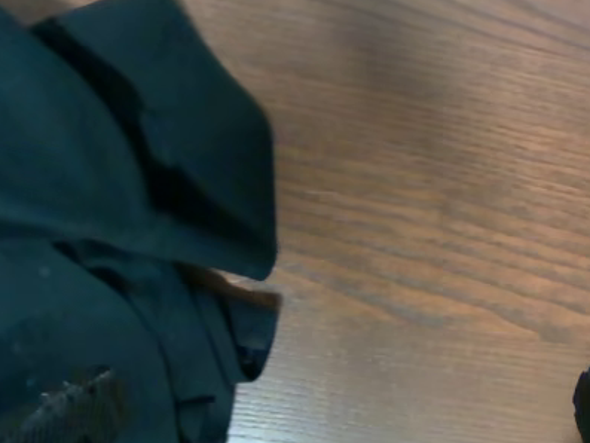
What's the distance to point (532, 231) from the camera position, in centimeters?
29 centimeters
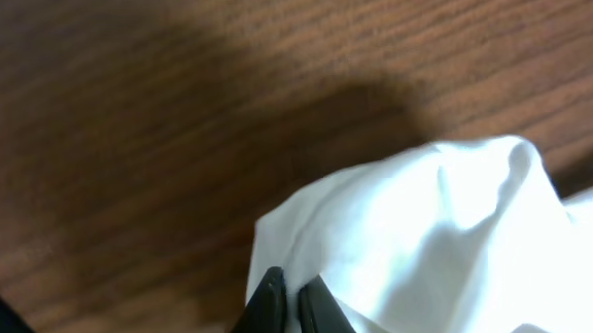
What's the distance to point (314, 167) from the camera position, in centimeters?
11 centimeters
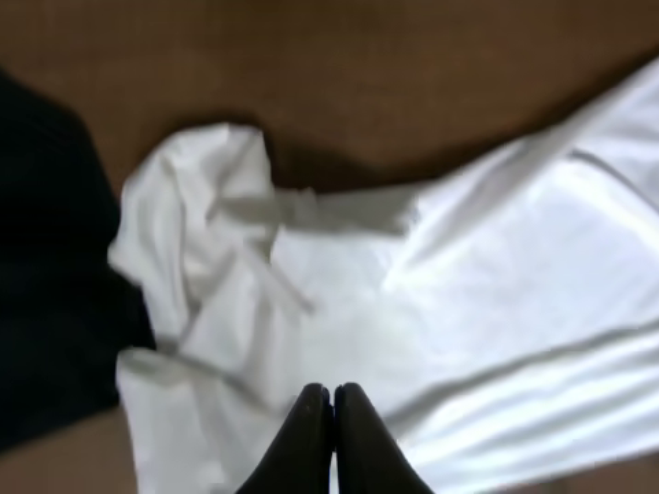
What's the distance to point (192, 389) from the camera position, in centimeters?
30 centimeters
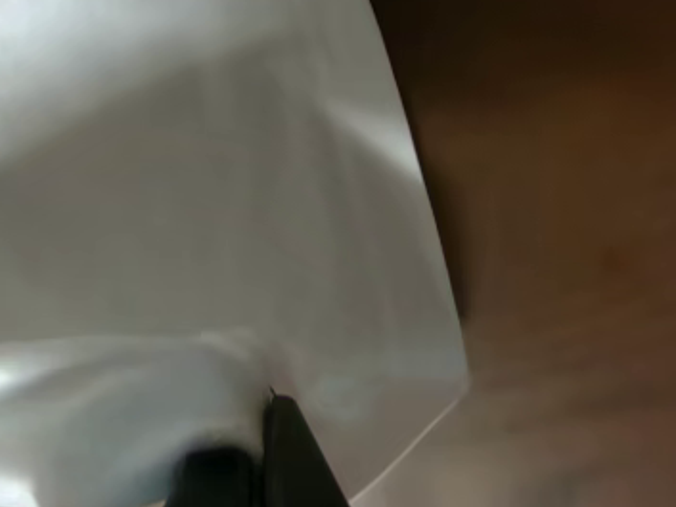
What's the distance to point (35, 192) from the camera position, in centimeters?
18 centimeters
